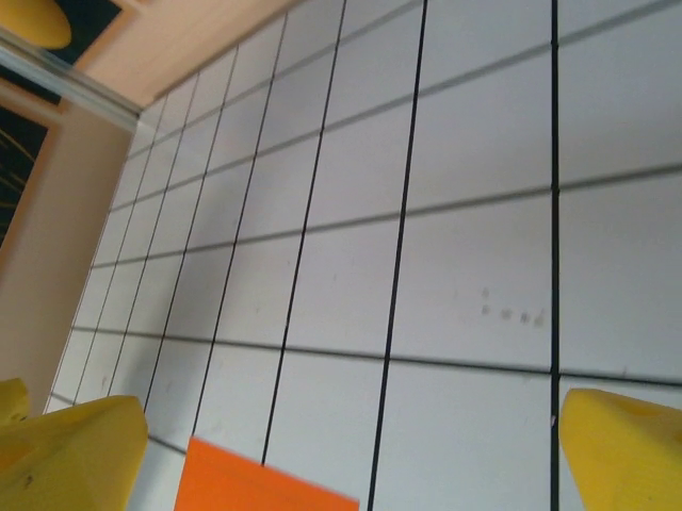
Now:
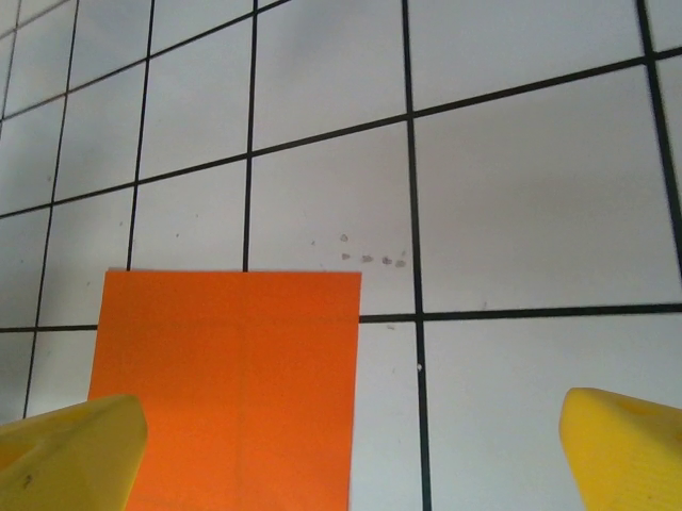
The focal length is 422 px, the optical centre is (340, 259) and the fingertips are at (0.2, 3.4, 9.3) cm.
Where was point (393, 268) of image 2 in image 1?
[532, 325]
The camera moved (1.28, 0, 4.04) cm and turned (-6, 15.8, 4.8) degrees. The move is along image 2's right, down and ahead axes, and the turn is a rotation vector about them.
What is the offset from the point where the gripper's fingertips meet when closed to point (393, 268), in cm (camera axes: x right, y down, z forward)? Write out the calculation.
Match in image 1: (532, 325)
Lens distortion: small, but there's too little parallax to triangulate reliably
Estimated depth ~ 20.0 cm
Right of the camera = (x - centre x) * depth / focal length = (393 - 340) * 20.0 / 422 = 2.5 cm
Down from the camera = (y - centre y) * depth / focal length = (268 - 259) * 20.0 / 422 = 0.4 cm
Offset = (right, down, depth) - fingertips = (2.5, 0.4, 20.0) - (0.2, 3.4, 9.3) = (2.3, -3.0, 10.7) cm
Would closing now pinch that exact spot? no
